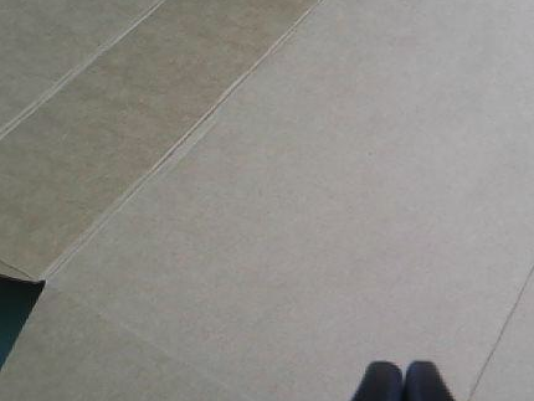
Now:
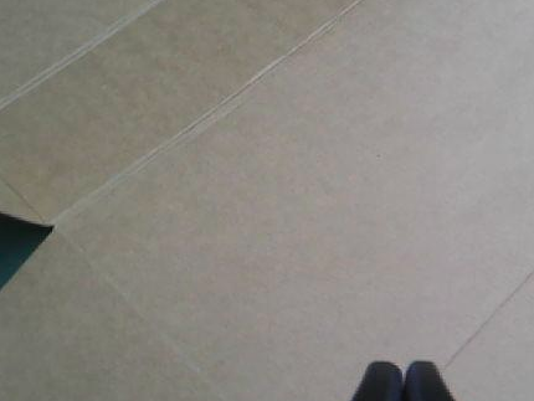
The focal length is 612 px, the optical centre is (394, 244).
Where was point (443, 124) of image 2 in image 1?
[421, 118]
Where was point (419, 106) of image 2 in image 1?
[395, 100]
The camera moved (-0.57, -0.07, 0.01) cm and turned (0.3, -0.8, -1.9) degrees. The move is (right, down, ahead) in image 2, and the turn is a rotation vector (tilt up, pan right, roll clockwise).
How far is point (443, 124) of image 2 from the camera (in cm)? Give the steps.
Same point in image 1: (421, 118)
Lens distortion: small
With the camera's turn undone = (421, 118) rotated by (-0.3, 0.8, 1.9) degrees = (434, 122)
Shift in x = 434 − 443 = -9 px, too small to triangulate
Depth ≈ 32.9 cm
